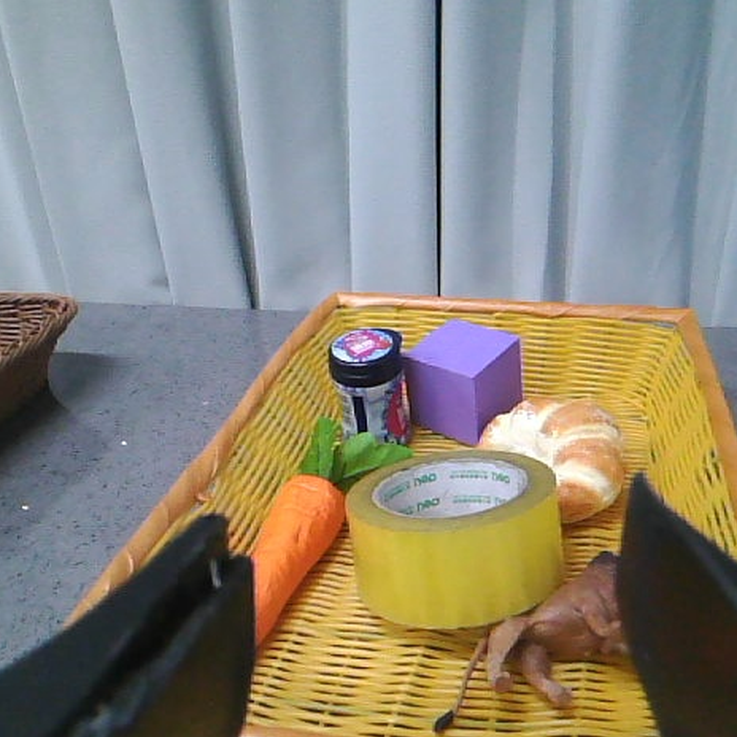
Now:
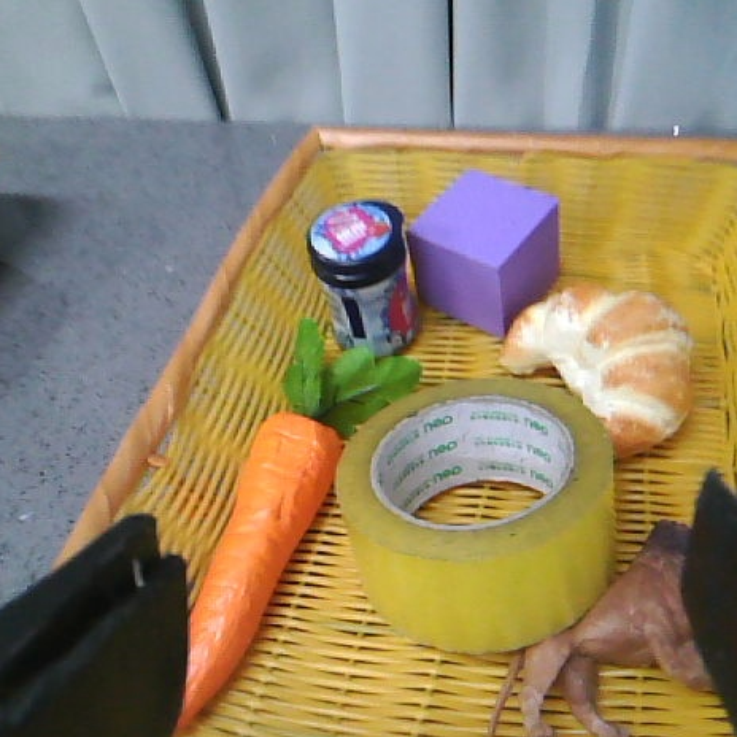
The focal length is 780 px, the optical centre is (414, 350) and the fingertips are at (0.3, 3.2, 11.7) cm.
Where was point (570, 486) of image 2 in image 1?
[524, 494]
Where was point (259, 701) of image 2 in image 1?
[273, 680]
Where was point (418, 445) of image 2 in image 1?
[409, 497]
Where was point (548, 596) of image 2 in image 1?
[508, 576]
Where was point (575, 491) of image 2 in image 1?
[528, 496]
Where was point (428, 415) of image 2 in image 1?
[417, 471]
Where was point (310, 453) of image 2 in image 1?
[323, 500]
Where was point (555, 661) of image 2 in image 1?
[513, 634]
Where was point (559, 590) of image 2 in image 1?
[516, 572]
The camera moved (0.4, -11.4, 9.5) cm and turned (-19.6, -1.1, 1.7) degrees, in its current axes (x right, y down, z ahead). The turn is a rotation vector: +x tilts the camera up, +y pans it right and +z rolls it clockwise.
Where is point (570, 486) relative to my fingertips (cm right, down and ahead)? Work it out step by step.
In image 1: (524, 494)
Lens distortion: small
With the camera's turn undone = (524, 494) rotated by (19.6, 1.1, -1.7) degrees = (539, 221)
Shift in y = 221 − 486 = -265 px
Pixels from centre = 221 − 350 = -129 px
Depth = (focal length × move down − pixels from centre × move ahead) / shift = (780 × (-11.4) − (-129) × 9.5) / (-265) = (-8892 − (-1225.5)) / (-265) = -7666.5 / (-265) = 28.9 cm
Right of the camera = (x − centre x) × depth / focal length = (570 − 414) × 28.9 / 780 = 5.8 cm
Down from the camera = (y − centre y) × depth / focal length = (486 − 350) × 28.9 / 780 = 5.0 cm
From the fingertips = (right, down, depth) − fingertips = (5.8, 5.0, 28.9) − (0.3, 3.2, 11.7) = (5.5, 1.8, 17.2) cm
Is that point where the fingertips would close? no
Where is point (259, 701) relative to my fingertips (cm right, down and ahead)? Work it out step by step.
In image 1: (273, 680)
Lens distortion: small
With the camera's turn undone = (273, 680) rotated by (19.6, 1.1, -1.7) degrees = (304, 398)
Shift in y = 398 − 701 = -303 px
Pixels from centre = 398 − 350 = 48 px
Depth = (focal length × move down − pixels from centre × move ahead) / shift = (780 × (-11.4) − 48 × 9.5) / (-303) = (-8892 − 456) / (-303) = -9348 / (-303) = 30.9 cm
Right of the camera = (x − centre x) × depth / focal length = (259 − 414) × 30.9 / 780 = -6.1 cm
Down from the camera = (y − centre y) × depth / focal length = (701 − 350) × 30.9 / 780 = 13.9 cm
From the fingertips = (right, down, depth) − fingertips = (-6.1, 13.9, 30.9) − (0.3, 3.2, 11.7) = (-6.4, 10.7, 19.2) cm
Is that point where the fingertips would close? no
